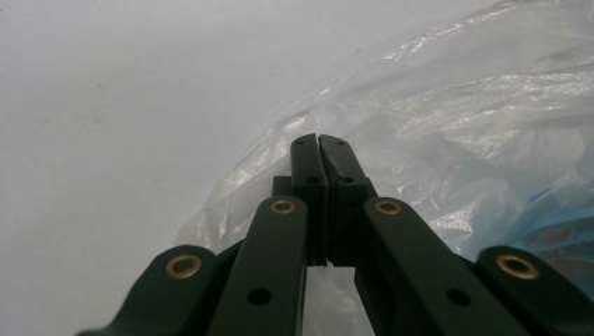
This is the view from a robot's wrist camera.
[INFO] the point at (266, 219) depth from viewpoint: 70 mm
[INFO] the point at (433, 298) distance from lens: 51 mm
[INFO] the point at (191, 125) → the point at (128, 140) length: 23 mm
